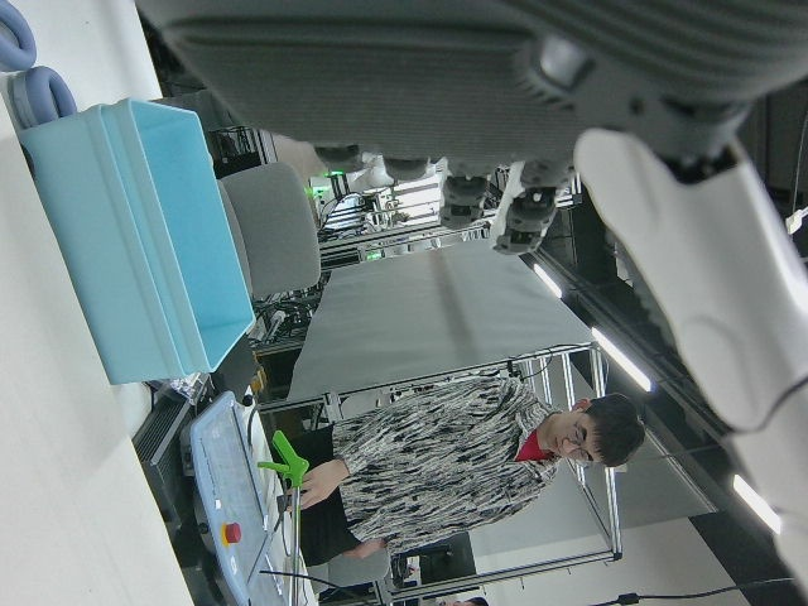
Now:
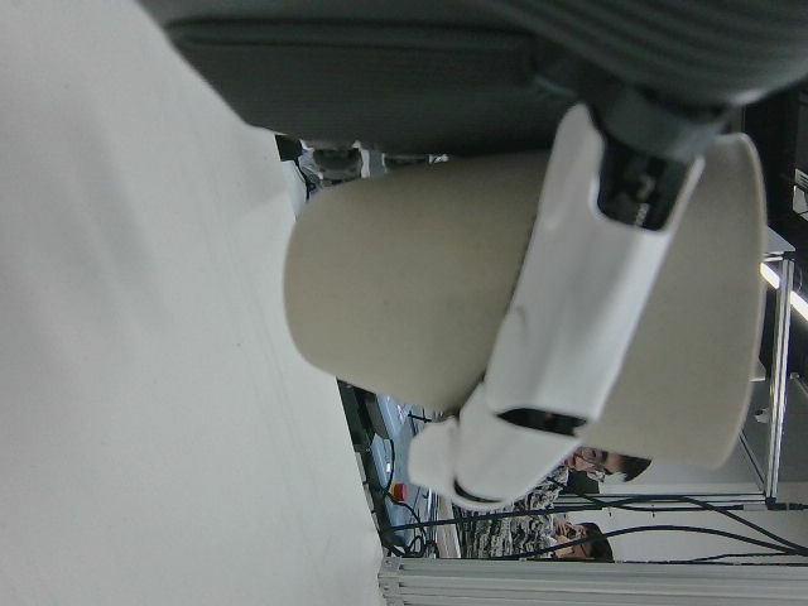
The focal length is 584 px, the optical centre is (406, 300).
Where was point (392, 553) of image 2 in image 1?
out of view
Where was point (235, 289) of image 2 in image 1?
[85, 545]
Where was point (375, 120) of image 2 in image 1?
on the gripper
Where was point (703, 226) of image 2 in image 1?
out of view
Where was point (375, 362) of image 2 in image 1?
out of view
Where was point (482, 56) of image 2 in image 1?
on the gripper
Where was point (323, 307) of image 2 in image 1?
out of view
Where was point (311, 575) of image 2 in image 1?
out of view
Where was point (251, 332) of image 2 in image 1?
[101, 574]
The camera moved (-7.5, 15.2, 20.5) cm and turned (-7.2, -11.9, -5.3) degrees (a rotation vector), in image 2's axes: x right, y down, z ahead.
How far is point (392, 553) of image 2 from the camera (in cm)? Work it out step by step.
Same point in image 1: out of view, so can't triangulate
Estimated depth ≈ 78.0 cm
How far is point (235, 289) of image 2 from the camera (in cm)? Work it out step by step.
Same point in image 1: (85, 545)
Lens distortion: small
Corrected for the turn = (85, 545) rotated by (7.2, 11.9, 5.3) degrees = (222, 425)
Shift in y = 425 − 289 = 136 px
Pixels from centre = 425 − 300 = 125 px
Depth = (focal length × move down − pixels from centre × move ahead) ÷ shift = (584 × 15.2 − 125 × 20.5) ÷ 136 = (8876.8 − 2562.5) ÷ 136 = 6314.3 ÷ 136 = 46.4 cm
